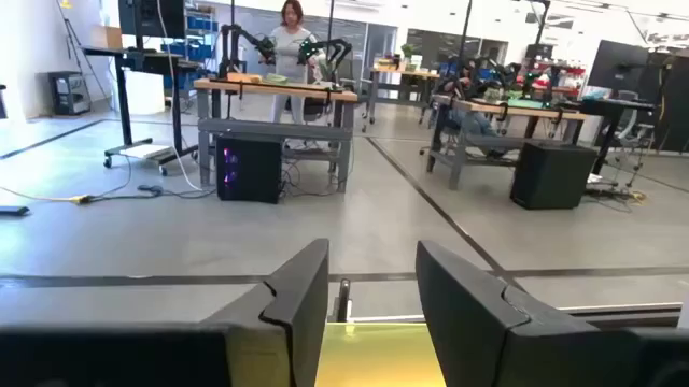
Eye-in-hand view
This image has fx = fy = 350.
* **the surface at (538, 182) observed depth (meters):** 3.0
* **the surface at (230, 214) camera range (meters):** 2.3
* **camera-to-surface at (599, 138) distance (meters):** 3.6
